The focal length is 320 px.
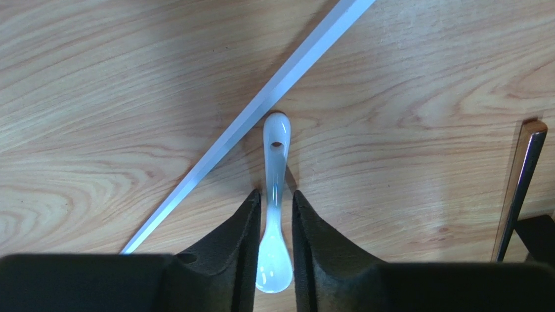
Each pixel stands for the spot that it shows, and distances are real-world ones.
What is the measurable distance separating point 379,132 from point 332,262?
0.07 m

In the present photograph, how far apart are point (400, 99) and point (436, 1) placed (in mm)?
34

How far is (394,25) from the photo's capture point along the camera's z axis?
0.10 metres

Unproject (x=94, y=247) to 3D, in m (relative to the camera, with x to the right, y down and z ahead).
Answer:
(-0.102, 0.051, 0.178)

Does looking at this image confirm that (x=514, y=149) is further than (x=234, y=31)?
Yes

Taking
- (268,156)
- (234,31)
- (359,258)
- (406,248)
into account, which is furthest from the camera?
(406,248)

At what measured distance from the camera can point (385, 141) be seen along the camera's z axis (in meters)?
0.13

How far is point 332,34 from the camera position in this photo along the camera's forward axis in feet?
0.31

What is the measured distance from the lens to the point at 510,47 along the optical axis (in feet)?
0.34

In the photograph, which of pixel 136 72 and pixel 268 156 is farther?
pixel 268 156

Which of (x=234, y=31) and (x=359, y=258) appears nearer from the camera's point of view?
(x=359, y=258)

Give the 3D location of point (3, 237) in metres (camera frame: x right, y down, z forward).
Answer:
(-0.144, 0.043, 0.167)

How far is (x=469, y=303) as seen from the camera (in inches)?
1.21

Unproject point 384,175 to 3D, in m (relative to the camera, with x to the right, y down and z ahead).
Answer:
(0.049, 0.009, 0.145)

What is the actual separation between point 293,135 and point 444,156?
6.8 centimetres

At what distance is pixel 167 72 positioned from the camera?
0.10m

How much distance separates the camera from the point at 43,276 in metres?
0.03

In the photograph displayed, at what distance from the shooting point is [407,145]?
0.434 ft

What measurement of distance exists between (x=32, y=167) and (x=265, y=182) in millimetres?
97

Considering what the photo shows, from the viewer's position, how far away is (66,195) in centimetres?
14.5

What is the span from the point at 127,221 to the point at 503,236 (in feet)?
0.68

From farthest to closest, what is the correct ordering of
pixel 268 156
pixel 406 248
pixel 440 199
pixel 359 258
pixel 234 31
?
1. pixel 406 248
2. pixel 440 199
3. pixel 268 156
4. pixel 234 31
5. pixel 359 258

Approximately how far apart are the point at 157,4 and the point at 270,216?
0.10 metres
